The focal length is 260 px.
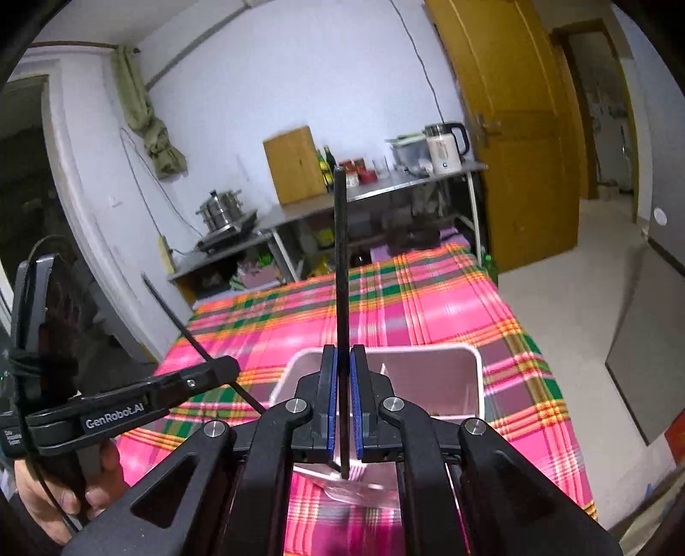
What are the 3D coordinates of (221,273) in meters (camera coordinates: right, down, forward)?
(-0.726, -0.087, 1.499)

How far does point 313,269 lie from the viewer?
164.9cm

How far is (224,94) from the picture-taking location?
1218 mm

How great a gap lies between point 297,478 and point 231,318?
452mm

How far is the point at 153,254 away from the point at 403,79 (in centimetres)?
178.5

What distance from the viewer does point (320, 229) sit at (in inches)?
61.40

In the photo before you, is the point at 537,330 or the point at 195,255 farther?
the point at 195,255

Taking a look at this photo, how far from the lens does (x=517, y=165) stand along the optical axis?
108.9cm

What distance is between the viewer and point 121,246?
1.02 m

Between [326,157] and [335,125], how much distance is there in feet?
0.69

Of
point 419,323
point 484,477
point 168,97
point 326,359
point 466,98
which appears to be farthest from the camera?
point 168,97

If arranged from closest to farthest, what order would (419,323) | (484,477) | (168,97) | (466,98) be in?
1. (484,477)
2. (419,323)
3. (466,98)
4. (168,97)

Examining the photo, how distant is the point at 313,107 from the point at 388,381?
1.64 meters

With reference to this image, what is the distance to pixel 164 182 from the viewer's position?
139.9cm

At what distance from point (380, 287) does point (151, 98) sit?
2063 millimetres

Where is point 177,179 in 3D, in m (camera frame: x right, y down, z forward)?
(-1.142, -0.758, 1.485)

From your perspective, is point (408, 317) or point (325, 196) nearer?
point (408, 317)

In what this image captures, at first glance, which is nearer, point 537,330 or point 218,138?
point 537,330

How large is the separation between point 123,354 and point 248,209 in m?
2.13

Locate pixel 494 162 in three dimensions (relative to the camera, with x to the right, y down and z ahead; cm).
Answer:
(80.5, -65.3, 109.4)

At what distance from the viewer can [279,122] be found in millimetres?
1345

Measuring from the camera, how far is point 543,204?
3.905 feet

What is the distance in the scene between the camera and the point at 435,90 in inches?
47.21
